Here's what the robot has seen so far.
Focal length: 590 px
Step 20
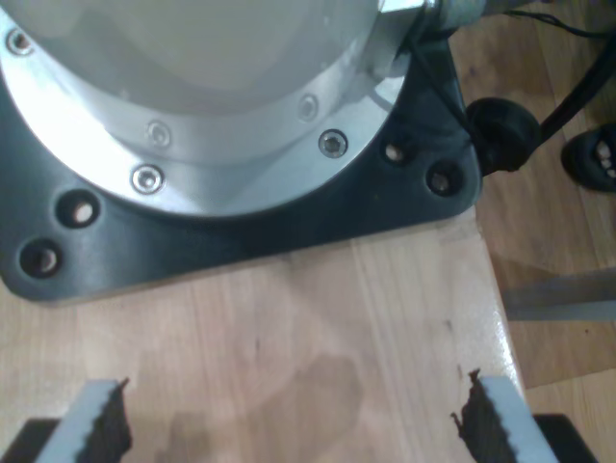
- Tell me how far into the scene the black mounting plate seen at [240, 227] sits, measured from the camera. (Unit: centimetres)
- 17.5 centimetres
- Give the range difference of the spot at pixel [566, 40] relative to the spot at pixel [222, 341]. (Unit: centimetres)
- 90.2 centimetres
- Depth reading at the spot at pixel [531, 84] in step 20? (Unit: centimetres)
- 106.0 centimetres
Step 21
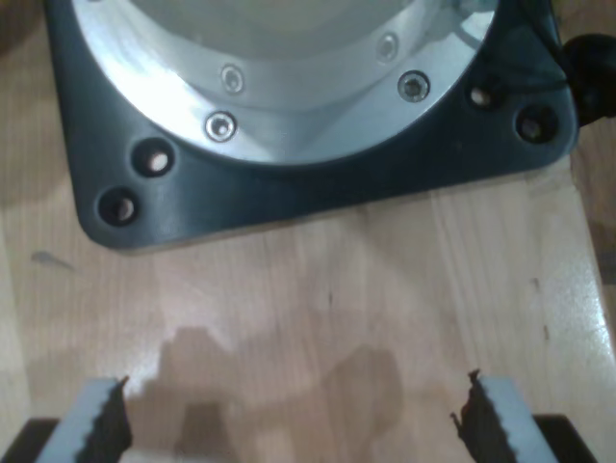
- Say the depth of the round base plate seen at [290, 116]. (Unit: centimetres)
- 15.9 centimetres
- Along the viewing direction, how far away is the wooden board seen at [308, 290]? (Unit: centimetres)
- 17.2 centimetres
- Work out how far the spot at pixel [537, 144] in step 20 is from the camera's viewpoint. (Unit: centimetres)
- 18.5 centimetres
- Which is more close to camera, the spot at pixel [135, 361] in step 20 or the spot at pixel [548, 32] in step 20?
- the spot at pixel [135, 361] in step 20
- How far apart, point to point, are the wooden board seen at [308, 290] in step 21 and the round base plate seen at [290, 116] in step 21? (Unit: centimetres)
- 5.0 centimetres
